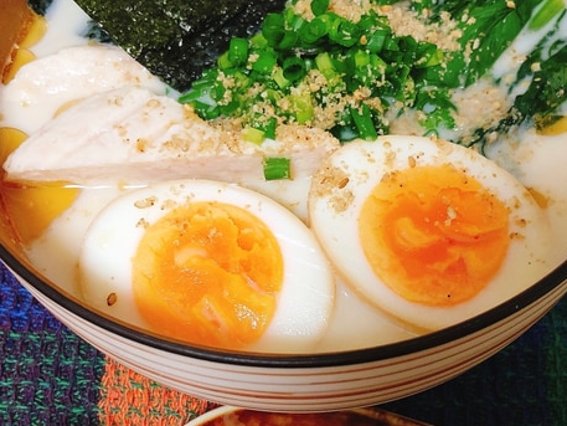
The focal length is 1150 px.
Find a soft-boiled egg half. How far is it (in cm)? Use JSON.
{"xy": [210, 268], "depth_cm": 23.9}
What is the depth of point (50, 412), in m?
0.25
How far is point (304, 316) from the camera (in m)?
0.24
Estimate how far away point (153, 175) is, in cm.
25.4
